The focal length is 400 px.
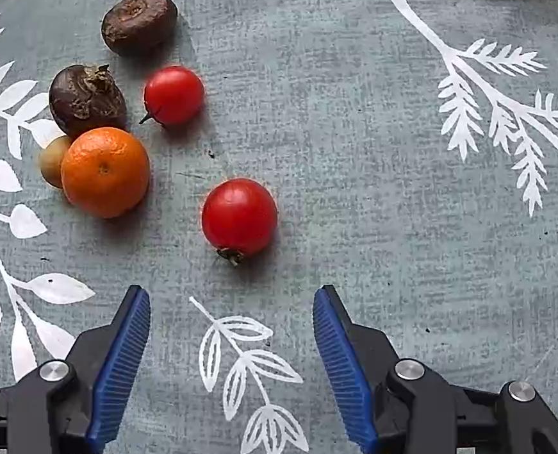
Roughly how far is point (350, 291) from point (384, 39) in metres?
0.12

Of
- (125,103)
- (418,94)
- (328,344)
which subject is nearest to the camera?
(328,344)

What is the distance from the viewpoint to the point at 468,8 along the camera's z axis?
170 millimetres

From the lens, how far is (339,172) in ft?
0.54

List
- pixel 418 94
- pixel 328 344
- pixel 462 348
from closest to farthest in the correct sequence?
pixel 328 344 → pixel 462 348 → pixel 418 94

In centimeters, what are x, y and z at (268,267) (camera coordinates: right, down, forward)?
(-0.4, 1.6, 16.0)

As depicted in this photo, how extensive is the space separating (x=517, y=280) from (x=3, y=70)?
0.32m

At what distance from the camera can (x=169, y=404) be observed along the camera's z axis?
0.15 meters

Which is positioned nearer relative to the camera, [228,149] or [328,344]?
[328,344]

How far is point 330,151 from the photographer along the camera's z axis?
0.547ft

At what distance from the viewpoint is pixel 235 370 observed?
5.94 inches

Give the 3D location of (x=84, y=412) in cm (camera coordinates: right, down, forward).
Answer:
(-3.8, 3.9, 6.7)

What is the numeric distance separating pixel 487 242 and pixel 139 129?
170 mm

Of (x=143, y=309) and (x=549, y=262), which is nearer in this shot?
(x=143, y=309)

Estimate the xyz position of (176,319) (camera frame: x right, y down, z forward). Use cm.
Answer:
(-4.2, 3.9, 15.9)

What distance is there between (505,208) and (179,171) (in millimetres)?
147

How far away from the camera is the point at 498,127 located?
0.16 metres

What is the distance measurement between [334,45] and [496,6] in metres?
0.10

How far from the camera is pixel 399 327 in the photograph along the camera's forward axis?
147 millimetres

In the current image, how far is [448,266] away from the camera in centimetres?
14.9

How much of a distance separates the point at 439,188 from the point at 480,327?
6.0 cm

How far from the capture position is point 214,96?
0.18 metres

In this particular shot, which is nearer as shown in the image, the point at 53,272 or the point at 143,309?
the point at 143,309
